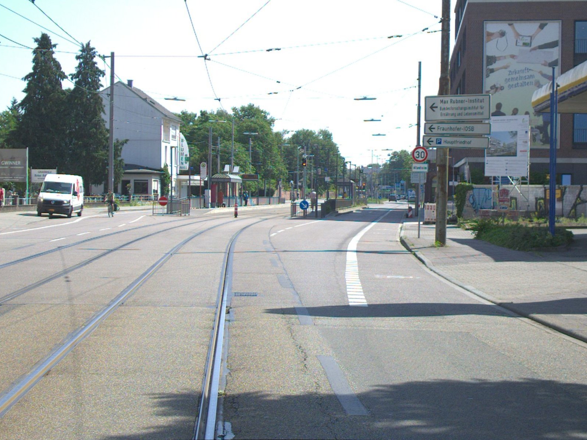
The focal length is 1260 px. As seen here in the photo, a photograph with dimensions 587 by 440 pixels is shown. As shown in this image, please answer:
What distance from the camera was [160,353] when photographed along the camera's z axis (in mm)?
11639

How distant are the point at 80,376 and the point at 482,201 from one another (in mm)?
58091

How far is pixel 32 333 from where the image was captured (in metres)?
13.0

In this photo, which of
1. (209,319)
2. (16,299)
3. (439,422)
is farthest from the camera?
(16,299)

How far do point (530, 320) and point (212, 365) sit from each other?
20.7 ft

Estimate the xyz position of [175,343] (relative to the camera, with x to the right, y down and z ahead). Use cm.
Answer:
(-117, 121, 1240)

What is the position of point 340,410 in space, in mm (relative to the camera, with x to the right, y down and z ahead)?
(325, 1316, 8746)

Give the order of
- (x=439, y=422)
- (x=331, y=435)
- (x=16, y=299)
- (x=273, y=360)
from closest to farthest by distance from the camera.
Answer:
(x=331, y=435) → (x=439, y=422) → (x=273, y=360) → (x=16, y=299)

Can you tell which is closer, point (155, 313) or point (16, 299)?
point (155, 313)

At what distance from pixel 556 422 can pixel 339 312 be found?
771 cm

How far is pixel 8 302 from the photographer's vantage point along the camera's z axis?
54.9ft

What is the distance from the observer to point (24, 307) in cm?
1585

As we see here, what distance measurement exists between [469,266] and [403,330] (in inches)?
551

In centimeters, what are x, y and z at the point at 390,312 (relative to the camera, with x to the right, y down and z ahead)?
(124, 118, 1611)

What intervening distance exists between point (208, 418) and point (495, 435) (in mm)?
1946

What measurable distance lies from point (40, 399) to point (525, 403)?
11.6 ft

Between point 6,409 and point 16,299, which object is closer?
point 6,409

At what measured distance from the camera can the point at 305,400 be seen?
9.20 meters

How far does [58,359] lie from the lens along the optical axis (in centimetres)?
1120

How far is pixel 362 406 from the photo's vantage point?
8.92 m

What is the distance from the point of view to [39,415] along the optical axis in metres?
8.29

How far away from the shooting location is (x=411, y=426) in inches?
325
